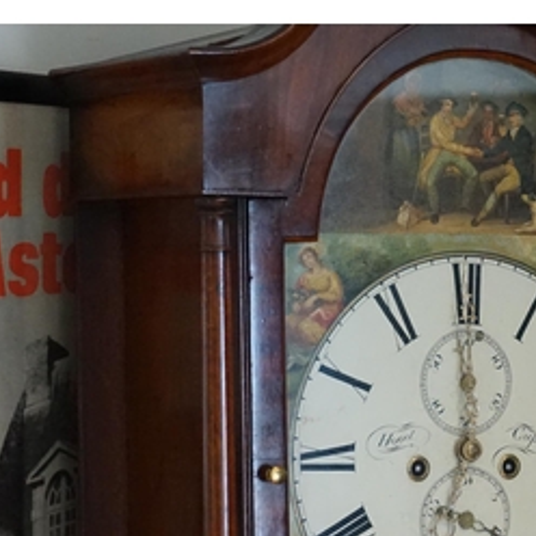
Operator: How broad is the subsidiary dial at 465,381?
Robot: 0.08 metres
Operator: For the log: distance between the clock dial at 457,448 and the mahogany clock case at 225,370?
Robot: 0.19 metres
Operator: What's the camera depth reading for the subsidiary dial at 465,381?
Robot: 1.81 metres
